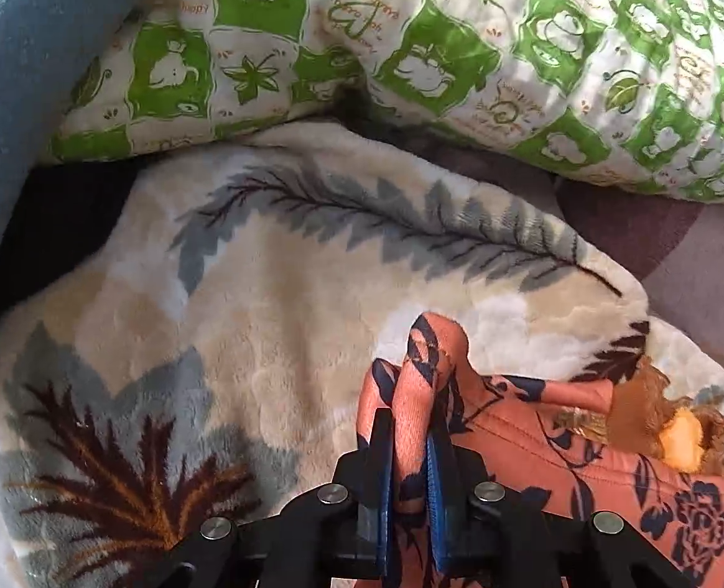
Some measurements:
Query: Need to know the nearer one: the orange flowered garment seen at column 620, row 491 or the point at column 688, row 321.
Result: orange flowered garment seen at column 620, row 491
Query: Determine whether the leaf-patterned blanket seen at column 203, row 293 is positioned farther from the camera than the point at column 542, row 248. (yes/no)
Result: no
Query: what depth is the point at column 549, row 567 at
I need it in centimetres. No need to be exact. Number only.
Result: 5
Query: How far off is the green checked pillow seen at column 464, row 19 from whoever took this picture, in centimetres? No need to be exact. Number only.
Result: 12
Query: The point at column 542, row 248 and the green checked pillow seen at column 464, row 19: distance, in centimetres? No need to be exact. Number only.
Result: 13
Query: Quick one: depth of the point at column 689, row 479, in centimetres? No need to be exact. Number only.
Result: 15
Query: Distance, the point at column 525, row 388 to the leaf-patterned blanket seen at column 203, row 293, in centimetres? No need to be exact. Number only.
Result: 15
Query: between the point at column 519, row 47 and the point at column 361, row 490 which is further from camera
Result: point at column 519, row 47
